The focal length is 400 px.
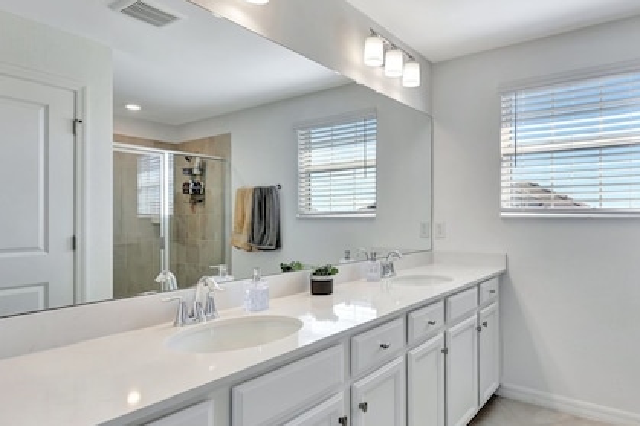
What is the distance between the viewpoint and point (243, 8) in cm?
170

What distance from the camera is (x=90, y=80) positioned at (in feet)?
4.41

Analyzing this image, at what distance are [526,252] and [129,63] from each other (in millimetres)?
2338

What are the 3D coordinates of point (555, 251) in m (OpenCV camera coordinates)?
(1.49, 0.24, 2.35)

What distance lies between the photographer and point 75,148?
1.30m

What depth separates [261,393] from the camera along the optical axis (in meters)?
1.06

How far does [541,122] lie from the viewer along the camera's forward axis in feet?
7.87

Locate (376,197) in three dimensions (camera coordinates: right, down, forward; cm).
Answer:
(37, -9, 250)

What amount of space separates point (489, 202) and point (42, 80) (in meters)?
2.37

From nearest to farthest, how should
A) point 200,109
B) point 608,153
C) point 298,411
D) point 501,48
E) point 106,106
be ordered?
point 298,411 → point 106,106 → point 200,109 → point 608,153 → point 501,48

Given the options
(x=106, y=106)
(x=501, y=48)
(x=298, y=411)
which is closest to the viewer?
(x=298, y=411)

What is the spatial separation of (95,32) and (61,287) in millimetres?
767

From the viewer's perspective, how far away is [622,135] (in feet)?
6.85

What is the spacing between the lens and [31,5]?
1.22 meters

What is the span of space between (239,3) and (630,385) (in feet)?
9.28

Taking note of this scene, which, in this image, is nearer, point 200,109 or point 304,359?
point 304,359

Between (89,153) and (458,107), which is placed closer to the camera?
(89,153)

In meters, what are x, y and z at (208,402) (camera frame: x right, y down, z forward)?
(-0.24, 0.43, 0.96)

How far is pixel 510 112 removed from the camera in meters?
2.53

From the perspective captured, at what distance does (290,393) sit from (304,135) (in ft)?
4.27

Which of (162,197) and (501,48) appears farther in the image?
(501,48)

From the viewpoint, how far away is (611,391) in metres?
2.15

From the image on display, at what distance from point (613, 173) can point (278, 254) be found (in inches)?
76.7
